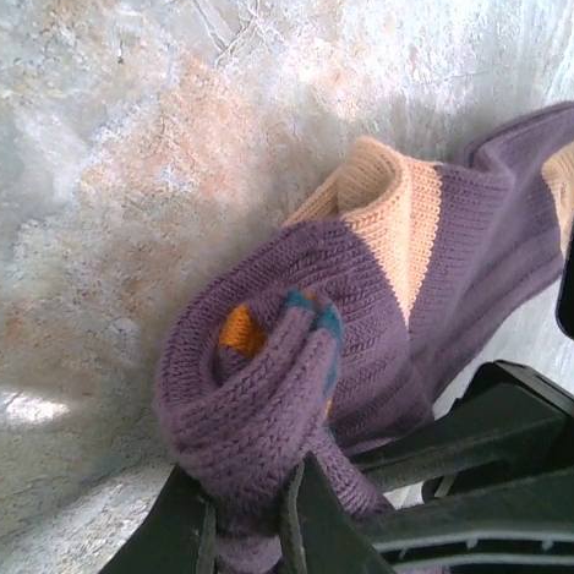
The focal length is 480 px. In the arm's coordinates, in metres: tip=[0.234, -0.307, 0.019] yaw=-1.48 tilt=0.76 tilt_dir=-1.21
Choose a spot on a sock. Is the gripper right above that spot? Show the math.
Sock: at (321, 348)
Spot straight below the gripper: (199, 418)
Offset right in the image ≈ 0.006 m
Offset up in the image ≈ 0.025 m
Image right, in the arm's axes = (cos(yaw), sin(yaw)) = (cos(-1.48), sin(-1.48)) = (0.091, -0.996)
Image up, in the arm's axes = (-sin(yaw), cos(yaw)) = (0.996, 0.091)
Move = offset right * image right + offset up * image up = 0.006 * (0.091, -0.996) + 0.025 * (0.996, 0.091) = (0.025, -0.004) m
Goal = tip + move = (0.234, -0.307) + (0.025, -0.004) = (0.259, -0.311) m
Length of the move = sqrt(0.025^2 + (-0.004)^2) = 0.025 m
Lined up (within 0.02 m)? 0.025 >= 0.02, so no
